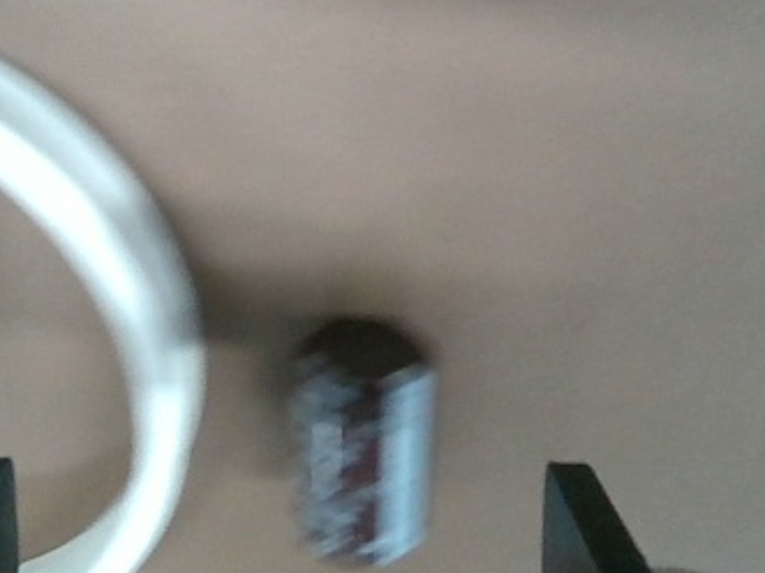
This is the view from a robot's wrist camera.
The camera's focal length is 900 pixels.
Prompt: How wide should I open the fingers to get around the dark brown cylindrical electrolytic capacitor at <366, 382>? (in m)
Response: About 0.029 m

